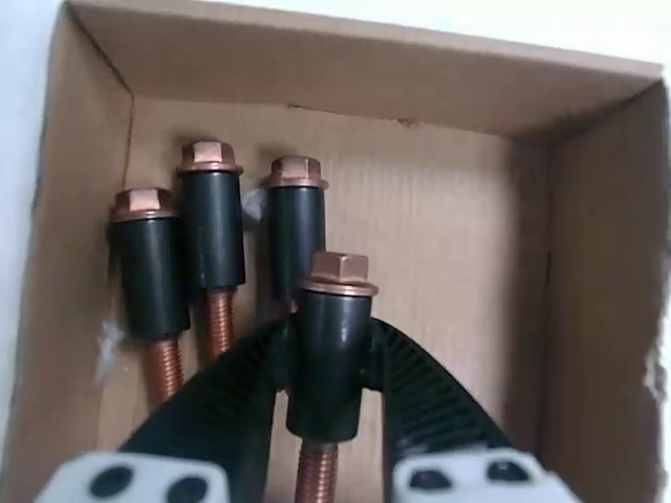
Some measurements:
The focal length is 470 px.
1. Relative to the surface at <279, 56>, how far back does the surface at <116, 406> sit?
Roughly 0.023 m farther from the camera.
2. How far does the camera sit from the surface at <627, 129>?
About 0.138 m from the camera.
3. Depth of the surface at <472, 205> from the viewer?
Estimated at 0.165 m.
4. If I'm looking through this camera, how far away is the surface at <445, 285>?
Somewhere near 0.162 m.
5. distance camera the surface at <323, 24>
Roughly 0.117 m from the viewpoint.
